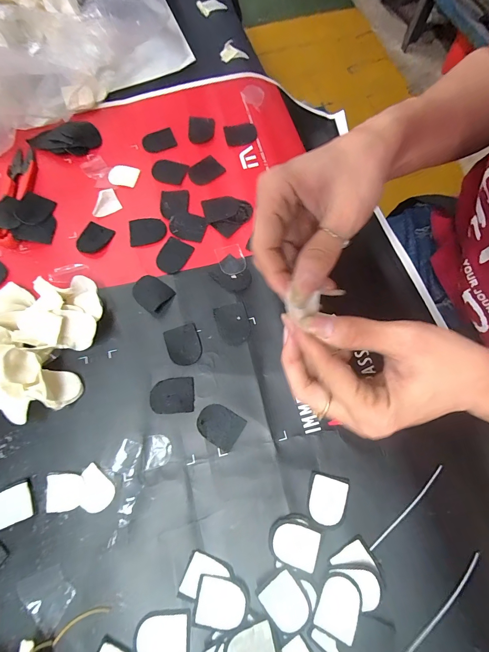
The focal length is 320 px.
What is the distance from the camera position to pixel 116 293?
0.278 meters

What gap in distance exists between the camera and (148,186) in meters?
0.314

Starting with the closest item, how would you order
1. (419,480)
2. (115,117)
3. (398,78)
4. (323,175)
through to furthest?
(323,175) → (419,480) → (115,117) → (398,78)

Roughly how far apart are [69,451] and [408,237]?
0.411m

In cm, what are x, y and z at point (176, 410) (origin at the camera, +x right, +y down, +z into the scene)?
(-5.2, 6.5, 24.3)

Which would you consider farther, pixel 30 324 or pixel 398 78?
pixel 398 78

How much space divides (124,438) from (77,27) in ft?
1.148

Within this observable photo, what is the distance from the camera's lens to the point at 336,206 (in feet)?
0.612

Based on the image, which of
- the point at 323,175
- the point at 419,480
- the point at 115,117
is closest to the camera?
the point at 323,175

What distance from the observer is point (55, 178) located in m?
0.319

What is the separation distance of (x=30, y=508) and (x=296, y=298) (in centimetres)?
23.8

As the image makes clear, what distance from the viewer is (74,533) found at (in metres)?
0.219

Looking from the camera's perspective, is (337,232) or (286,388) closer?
(337,232)

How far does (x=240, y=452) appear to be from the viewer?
237mm

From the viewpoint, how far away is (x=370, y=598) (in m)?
0.202

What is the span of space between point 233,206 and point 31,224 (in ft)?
0.613

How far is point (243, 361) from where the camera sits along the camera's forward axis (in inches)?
10.20

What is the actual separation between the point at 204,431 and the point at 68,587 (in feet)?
0.425

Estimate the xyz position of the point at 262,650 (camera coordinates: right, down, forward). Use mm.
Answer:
(11, 197, 192)

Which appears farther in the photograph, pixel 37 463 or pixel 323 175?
pixel 37 463

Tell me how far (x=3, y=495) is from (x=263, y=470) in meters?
0.187

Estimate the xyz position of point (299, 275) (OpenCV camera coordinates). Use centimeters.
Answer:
(3.3, -3.1, 19.3)

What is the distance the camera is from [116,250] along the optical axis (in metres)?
0.294
